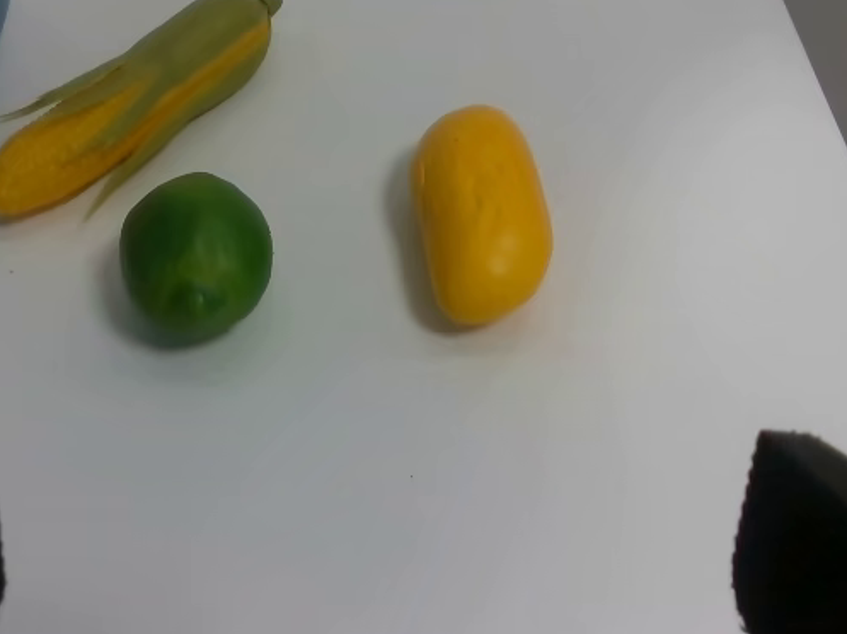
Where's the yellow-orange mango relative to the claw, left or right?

My answer: right.

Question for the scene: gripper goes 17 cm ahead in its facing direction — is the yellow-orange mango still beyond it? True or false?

true

